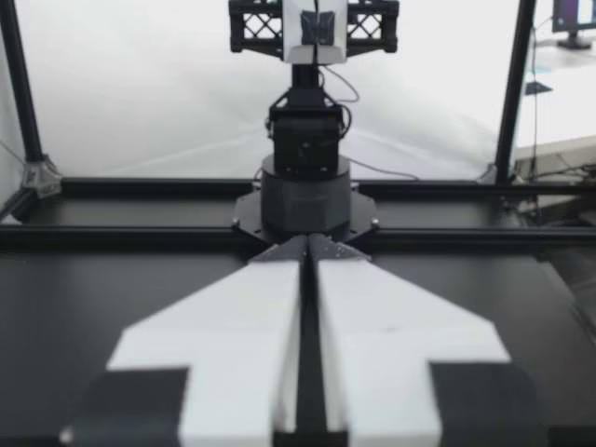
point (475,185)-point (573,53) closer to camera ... point (475,185)
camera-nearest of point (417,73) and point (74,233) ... point (74,233)
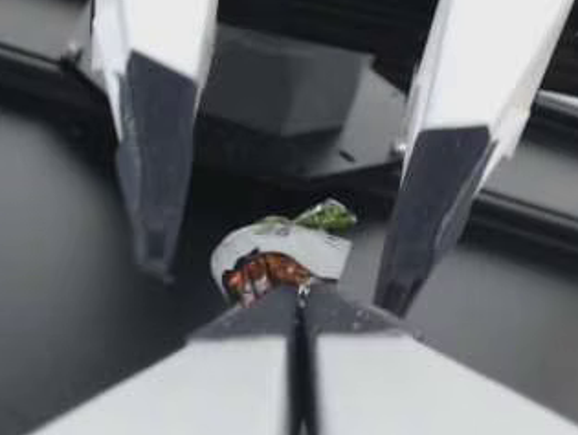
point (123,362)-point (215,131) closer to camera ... point (123,362)
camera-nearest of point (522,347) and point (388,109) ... point (522,347)
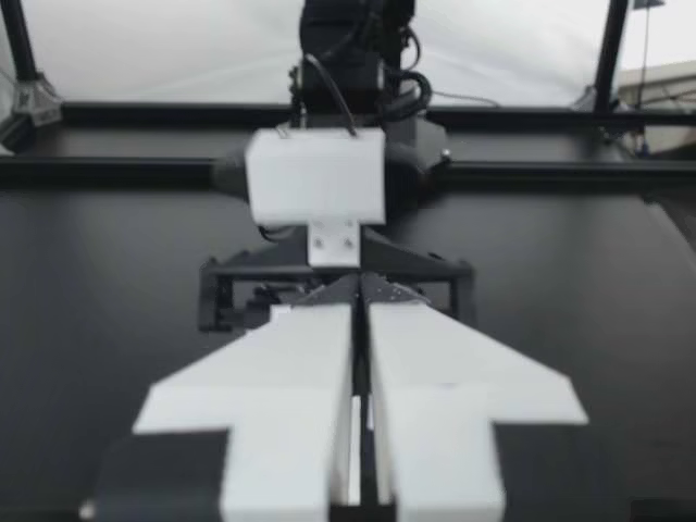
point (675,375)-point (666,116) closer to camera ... point (675,375)
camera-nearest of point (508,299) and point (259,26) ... point (508,299)
